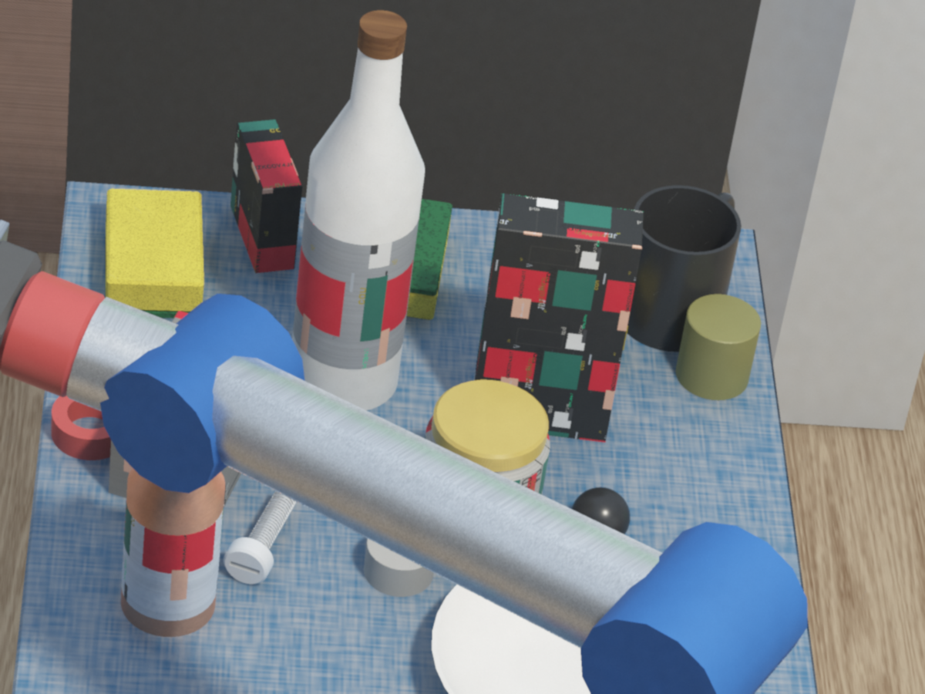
Where along the depth axis is the spot at (476,418), counting from the camera (meters)? About 2.13 metres
Distance from the bolt at (255,548) to the box at (560,307) (meters)? About 0.26 metres
What's the depth to the bottle at (171,556) (meters)? About 2.05 metres
Camera distance of the box at (560,307) (meters)? About 2.20 metres
